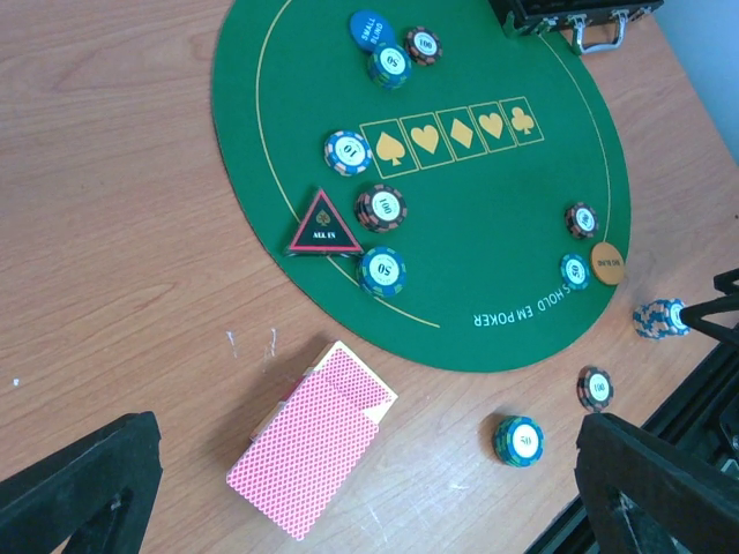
[request] How far is the blue SMALL BLIND disc at column 370, row 30 from me, looking through this camera?
(A) 744 mm
(B) 442 mm
(C) 1252 mm
[reply] (B) 442 mm
[request] depth check: the surface at column 76, row 53 vs the surface at column 54, row 354, which is farther
(A) the surface at column 54, row 354
(B) the surface at column 76, row 53
[reply] (B) the surface at column 76, row 53
[request] Please compute the straight-line distance between the blue SMALL BLIND disc at column 370, row 30 and the surface at column 654, row 25.
(A) 1111 mm
(B) 507 mm
[reply] (B) 507 mm
[request] Depth estimate for the surface at column 322, row 403, please.
(A) 171 mm
(B) 563 mm
(C) 310 mm
(D) 94 mm
[reply] (C) 310 mm
[request] Say the depth of the surface at column 654, row 25.
(A) 672 mm
(B) 1240 mm
[reply] (A) 672 mm
[request] Which is further off, the surface at column 289, row 35 or the surface at column 253, row 330?
(A) the surface at column 289, row 35
(B) the surface at column 253, row 330
[reply] (A) the surface at column 289, row 35
